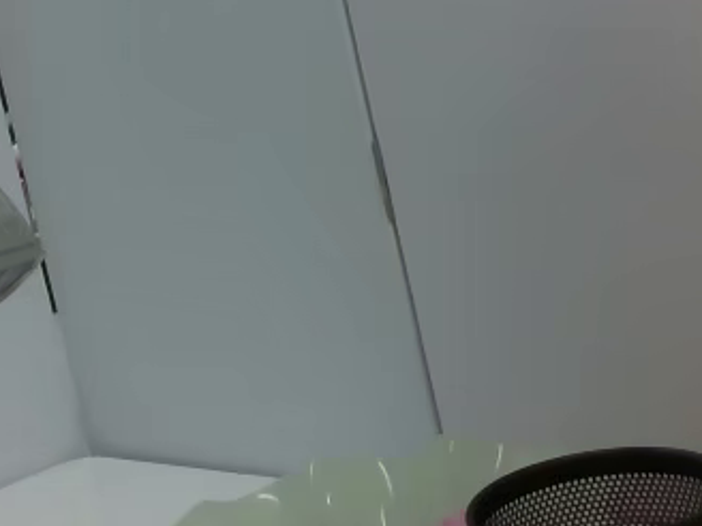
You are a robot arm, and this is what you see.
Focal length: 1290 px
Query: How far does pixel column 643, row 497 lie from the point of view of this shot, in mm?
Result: around 444 millimetres
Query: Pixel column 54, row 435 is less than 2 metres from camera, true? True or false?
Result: true
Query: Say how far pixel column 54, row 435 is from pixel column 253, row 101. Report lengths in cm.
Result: around 37.8 centimetres
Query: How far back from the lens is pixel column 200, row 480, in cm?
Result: around 91.0 centimetres
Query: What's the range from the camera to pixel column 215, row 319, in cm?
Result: around 88.2 centimetres
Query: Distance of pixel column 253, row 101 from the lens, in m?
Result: around 0.793 metres
